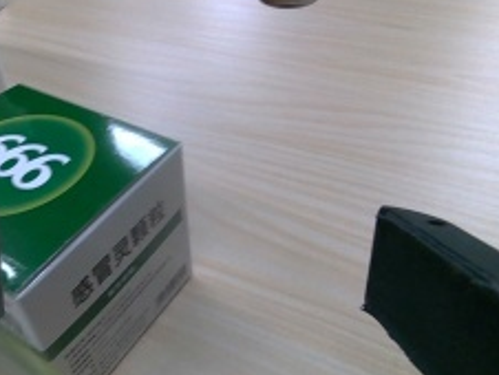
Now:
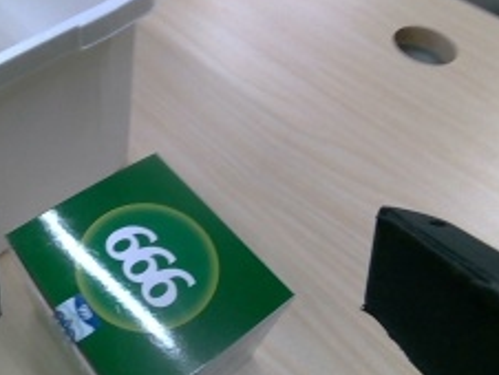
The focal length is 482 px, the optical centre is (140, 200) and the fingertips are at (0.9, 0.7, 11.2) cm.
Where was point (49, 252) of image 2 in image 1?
out of view
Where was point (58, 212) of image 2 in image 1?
out of view
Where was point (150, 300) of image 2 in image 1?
[22, 185]
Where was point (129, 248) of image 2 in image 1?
out of view
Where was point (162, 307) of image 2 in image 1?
[34, 188]
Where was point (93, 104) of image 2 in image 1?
out of view
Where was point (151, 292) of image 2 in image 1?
[22, 179]
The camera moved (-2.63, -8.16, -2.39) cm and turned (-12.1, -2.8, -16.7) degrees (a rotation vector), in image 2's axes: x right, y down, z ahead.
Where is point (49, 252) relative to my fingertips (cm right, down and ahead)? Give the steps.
Match in image 1: out of view, so can't triangulate
Estimated depth ≈ 18.3 cm
Right of the camera = (x − centre x) × depth / focal length = (49 − 140) × 18.3 / 482 = -3.5 cm
Down from the camera = (y − centre y) × depth / focal length = (252 − 200) × 18.3 / 482 = 2.0 cm
Offset = (right, down, depth) − fingertips = (-3.5, 2.0, 18.3) − (0.9, 0.7, 11.2) = (-4.4, 1.3, 7.1) cm
Between the fingers? no
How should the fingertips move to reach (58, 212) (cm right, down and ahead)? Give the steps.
Match in image 1: out of view, so can't triangulate
Estimated depth ≈ 19.3 cm
Right of the camera = (x − centre x) × depth / focal length = (58 − 140) × 19.3 / 482 = -3.3 cm
Down from the camera = (y − centre y) × depth / focal length = (212 − 200) × 19.3 / 482 = 0.5 cm
Offset = (right, down, depth) − fingertips = (-3.3, 0.5, 19.3) − (0.9, 0.7, 11.2) = (-4.2, -0.2, 8.1) cm
Between the fingers? no
